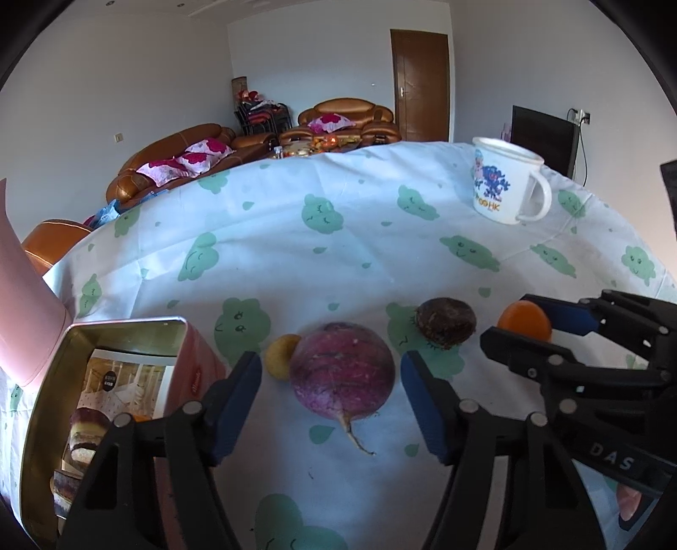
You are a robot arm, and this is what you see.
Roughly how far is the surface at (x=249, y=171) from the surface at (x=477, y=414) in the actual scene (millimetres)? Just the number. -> 326
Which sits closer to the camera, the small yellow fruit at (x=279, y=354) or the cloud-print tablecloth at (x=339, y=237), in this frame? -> small yellow fruit
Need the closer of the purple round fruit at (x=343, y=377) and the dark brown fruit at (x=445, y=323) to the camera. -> purple round fruit
